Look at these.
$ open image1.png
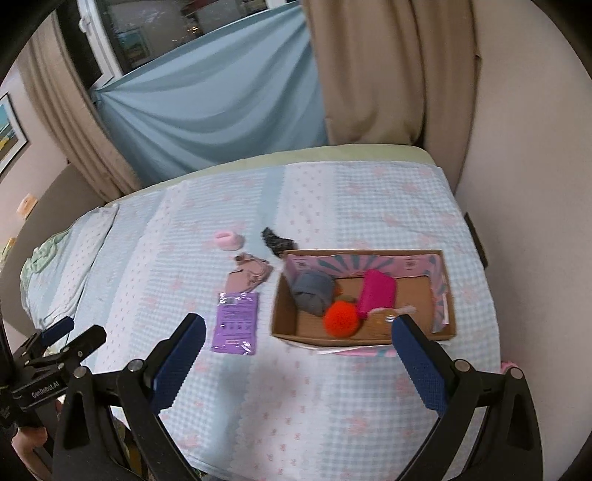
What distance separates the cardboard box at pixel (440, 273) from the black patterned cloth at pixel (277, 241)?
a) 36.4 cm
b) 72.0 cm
a
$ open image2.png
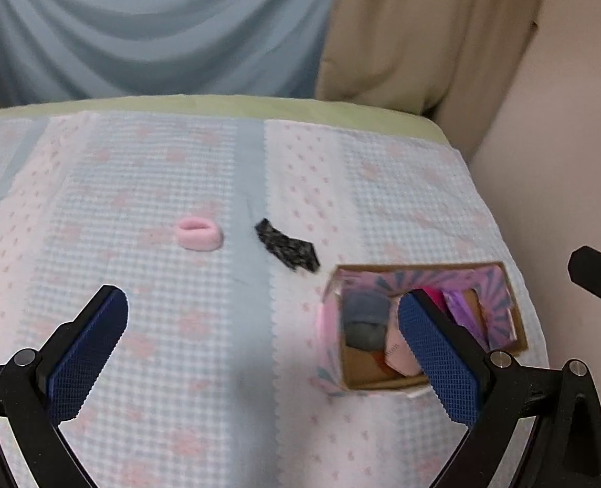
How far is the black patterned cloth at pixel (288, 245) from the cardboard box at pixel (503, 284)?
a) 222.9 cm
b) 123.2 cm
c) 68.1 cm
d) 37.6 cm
d
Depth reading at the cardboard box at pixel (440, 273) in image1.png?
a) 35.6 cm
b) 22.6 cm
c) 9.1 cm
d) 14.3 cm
a
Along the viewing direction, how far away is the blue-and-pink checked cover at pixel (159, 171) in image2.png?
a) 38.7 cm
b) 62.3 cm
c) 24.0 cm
b
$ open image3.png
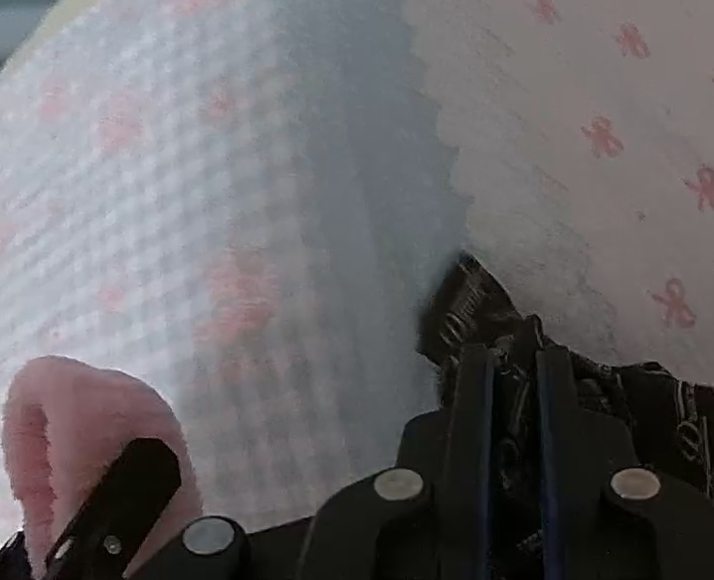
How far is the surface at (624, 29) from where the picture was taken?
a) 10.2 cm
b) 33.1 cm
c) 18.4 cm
c
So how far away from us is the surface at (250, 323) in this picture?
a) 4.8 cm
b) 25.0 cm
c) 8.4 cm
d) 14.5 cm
b
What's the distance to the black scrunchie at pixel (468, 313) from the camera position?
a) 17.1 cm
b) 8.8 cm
a
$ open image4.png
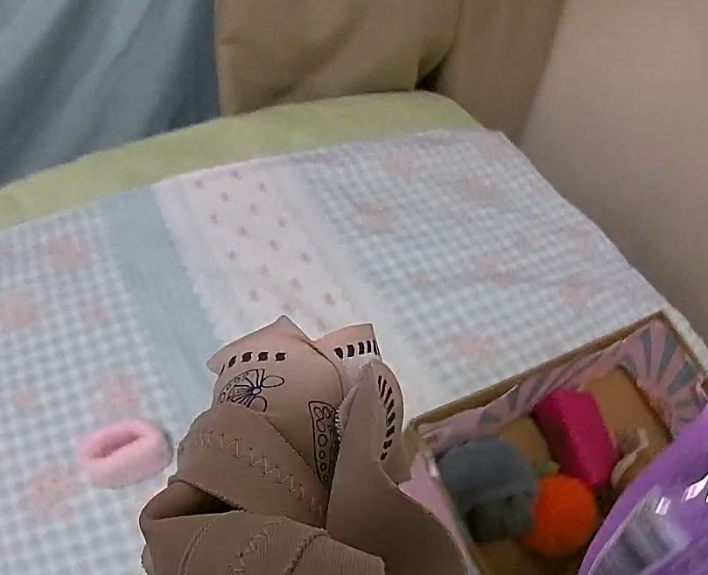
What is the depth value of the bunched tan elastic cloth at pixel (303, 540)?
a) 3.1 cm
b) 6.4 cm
b
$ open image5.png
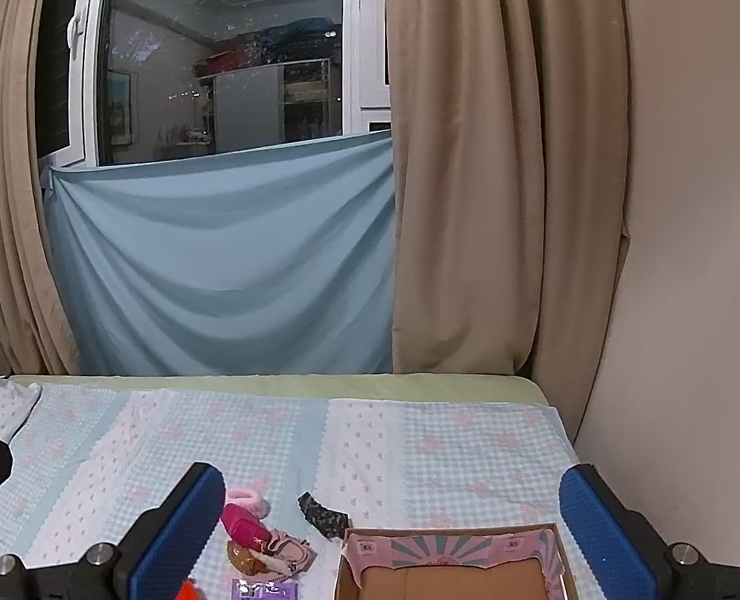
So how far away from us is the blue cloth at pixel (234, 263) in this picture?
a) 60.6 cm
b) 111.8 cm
b
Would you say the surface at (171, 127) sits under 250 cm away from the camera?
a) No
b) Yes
b
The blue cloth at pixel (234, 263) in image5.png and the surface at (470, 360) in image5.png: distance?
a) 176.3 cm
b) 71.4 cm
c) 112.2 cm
b
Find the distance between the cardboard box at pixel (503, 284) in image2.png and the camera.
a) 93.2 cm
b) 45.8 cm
b
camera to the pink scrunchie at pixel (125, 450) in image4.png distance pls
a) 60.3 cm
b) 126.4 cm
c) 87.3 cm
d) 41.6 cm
d
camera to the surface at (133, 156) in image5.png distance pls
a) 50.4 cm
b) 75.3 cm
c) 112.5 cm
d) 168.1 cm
c
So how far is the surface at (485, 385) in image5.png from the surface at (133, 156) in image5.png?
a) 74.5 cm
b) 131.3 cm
b
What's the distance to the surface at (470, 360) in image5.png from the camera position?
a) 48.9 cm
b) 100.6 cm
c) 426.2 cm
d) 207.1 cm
b
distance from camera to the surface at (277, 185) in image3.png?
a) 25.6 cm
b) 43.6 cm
a
